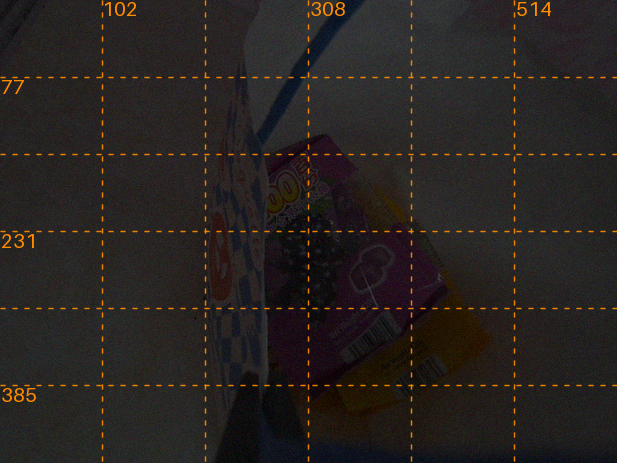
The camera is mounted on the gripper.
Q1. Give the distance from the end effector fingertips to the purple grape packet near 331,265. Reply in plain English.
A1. 0.167 metres in a straight line.

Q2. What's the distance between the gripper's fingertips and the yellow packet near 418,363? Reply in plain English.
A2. The gap is 0.221 metres.

